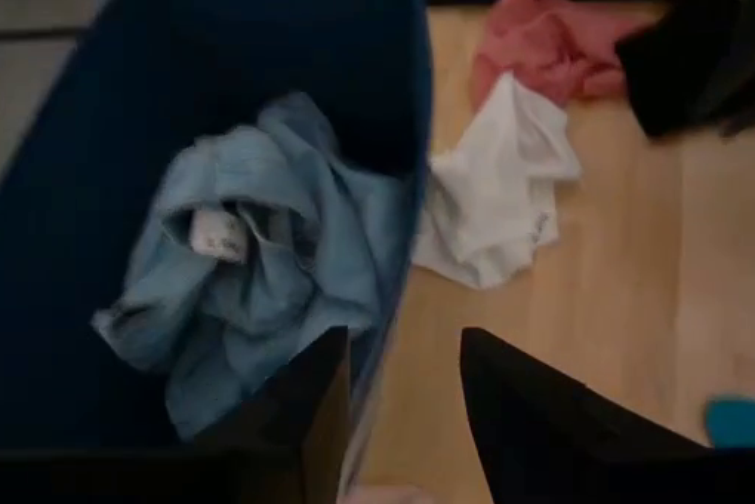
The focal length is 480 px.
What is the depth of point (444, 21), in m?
0.639
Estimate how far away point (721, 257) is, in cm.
44.5
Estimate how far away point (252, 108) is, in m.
0.506
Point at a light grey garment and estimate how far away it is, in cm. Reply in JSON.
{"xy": [213, 320], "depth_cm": 42.1}
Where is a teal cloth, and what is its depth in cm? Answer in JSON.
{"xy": [746, 424], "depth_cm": 38.1}
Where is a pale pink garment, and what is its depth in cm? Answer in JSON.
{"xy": [552, 36], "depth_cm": 53.4}
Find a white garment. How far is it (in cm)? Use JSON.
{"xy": [489, 214], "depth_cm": 46.9}
